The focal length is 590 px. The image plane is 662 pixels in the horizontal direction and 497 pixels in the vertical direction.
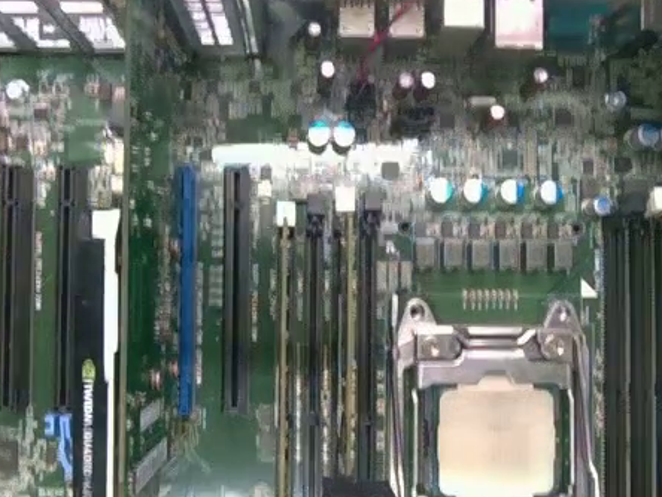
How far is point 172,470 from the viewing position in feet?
0.699

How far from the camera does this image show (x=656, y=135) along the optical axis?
0.739 feet

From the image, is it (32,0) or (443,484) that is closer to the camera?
(32,0)

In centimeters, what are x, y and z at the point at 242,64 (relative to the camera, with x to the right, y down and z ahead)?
(-3.4, -7.0, 22.9)

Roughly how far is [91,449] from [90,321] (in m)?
0.033

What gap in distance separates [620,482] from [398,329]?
0.102m

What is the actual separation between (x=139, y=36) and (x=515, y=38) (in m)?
0.123

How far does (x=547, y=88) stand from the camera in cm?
23.4

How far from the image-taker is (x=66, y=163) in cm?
22.3

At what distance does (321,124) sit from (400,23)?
0.046 meters

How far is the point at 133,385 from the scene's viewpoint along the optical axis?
0.155 m

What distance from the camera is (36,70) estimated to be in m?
0.224

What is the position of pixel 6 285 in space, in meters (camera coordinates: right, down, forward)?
(-0.117, 0.013, 0.210)

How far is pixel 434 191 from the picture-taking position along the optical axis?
0.720 ft

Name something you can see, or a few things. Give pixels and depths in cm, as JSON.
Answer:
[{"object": "pale-edged stick", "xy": [284, 360], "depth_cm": 21.4}, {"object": "socket", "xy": [494, 436], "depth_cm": 21.4}]

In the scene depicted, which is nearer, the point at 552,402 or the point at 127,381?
the point at 127,381

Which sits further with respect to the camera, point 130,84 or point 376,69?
point 376,69

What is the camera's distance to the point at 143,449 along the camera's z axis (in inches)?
6.42
